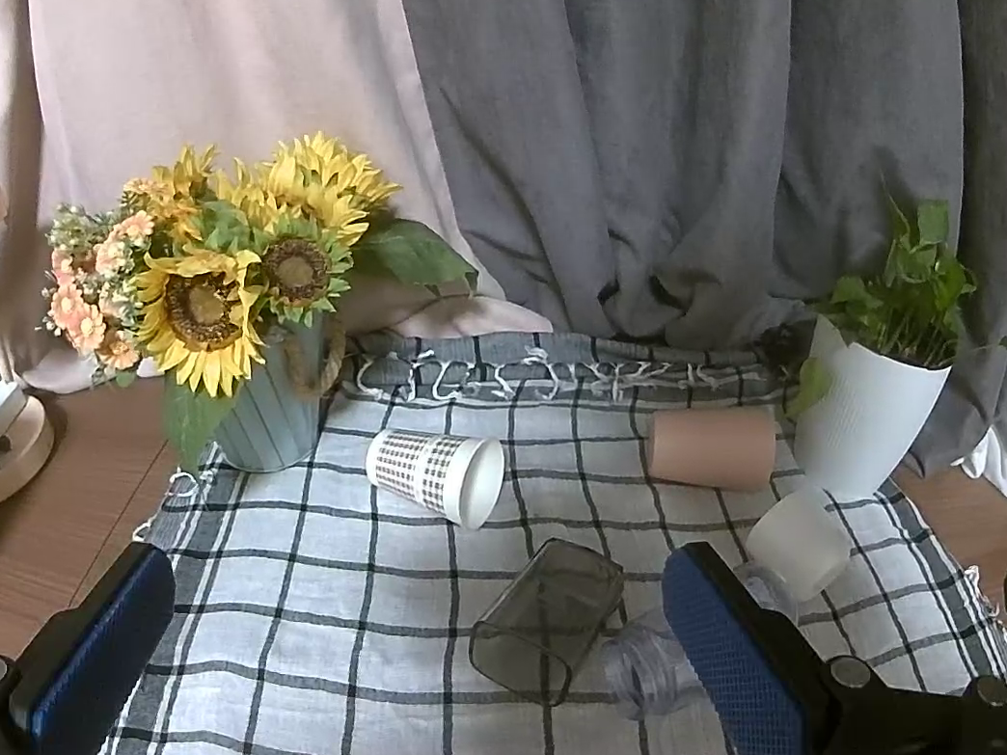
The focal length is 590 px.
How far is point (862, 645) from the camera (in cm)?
31.1
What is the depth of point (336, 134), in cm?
48.8
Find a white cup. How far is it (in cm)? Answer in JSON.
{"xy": [449, 474], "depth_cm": 42.1}
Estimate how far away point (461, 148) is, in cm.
55.7
